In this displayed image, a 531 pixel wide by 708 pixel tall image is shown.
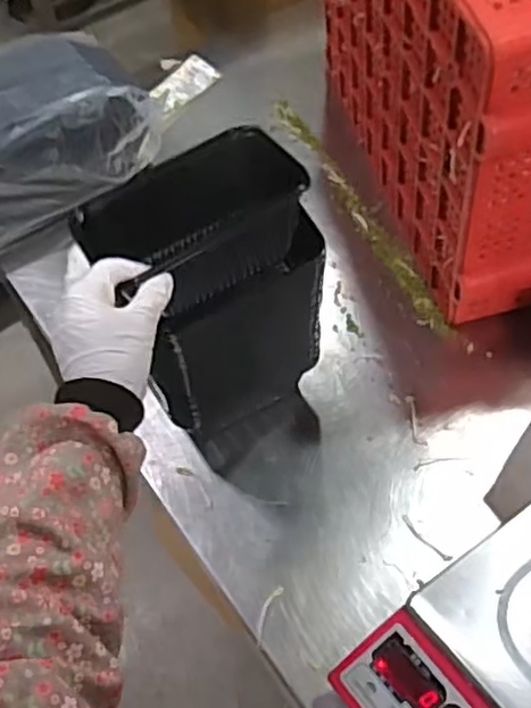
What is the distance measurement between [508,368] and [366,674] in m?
0.425

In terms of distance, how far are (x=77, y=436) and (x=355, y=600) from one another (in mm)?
370

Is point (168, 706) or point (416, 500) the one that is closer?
point (416, 500)

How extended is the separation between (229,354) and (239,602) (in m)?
0.286

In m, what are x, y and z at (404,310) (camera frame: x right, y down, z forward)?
(0.177, -0.045, 0.947)

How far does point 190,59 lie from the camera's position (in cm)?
123.8

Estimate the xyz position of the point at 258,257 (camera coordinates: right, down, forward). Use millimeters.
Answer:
(-4, -73, 641)

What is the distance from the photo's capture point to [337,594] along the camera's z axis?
716 mm

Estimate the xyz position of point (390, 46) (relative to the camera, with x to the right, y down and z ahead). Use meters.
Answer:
(0.142, -0.328, 0.896)

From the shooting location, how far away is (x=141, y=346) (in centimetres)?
53.7

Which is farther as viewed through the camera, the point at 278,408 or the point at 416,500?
the point at 278,408

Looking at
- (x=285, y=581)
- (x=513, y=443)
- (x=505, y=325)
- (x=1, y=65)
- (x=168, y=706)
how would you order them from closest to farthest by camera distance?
1. (x=285, y=581)
2. (x=513, y=443)
3. (x=505, y=325)
4. (x=1, y=65)
5. (x=168, y=706)

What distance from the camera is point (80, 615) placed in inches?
16.43

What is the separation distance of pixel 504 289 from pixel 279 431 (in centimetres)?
31.2

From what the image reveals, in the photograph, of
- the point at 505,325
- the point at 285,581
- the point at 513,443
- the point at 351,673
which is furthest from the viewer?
the point at 505,325

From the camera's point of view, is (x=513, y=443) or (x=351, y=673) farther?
(x=513, y=443)

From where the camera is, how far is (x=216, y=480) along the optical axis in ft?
2.644

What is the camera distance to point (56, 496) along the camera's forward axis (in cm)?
45.3

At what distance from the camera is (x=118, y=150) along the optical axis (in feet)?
3.474

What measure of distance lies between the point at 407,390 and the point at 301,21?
74.4 centimetres

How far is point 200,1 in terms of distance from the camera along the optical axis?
4.877 feet

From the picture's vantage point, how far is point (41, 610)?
1.305 feet

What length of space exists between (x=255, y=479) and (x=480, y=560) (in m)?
0.277
